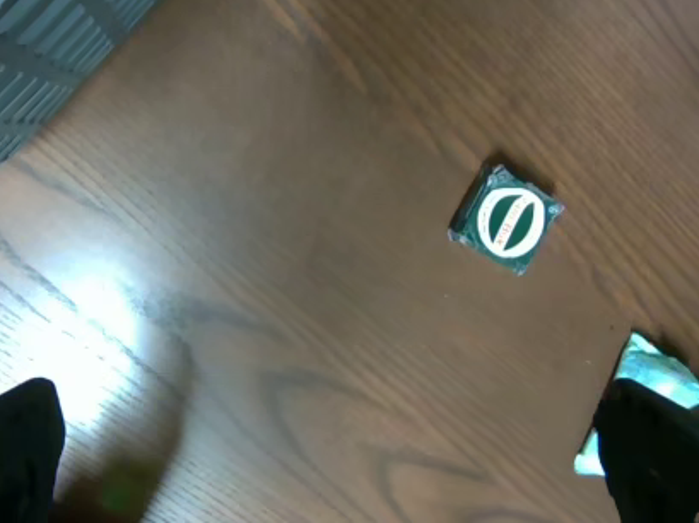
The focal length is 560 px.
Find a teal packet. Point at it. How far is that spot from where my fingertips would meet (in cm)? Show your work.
Where the fingertips would meet: pixel (319, 412), depth ≈ 9.5 cm
Teal packet: pixel (505, 216), depth ≈ 41.2 cm
Forward = object depth − fingertip depth = 41.2 − 9.5 = 31.7 cm
Right of the fingertips ≈ 13.5 cm
Down from the fingertips ≈ -3.4 cm
Straight-line distance = √(forward² + right² + down²) = √(31.7² + 13.5² + (-3.4)²) = 34.6 cm
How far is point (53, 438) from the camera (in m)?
0.095
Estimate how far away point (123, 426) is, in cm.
40.2
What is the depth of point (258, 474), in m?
0.425
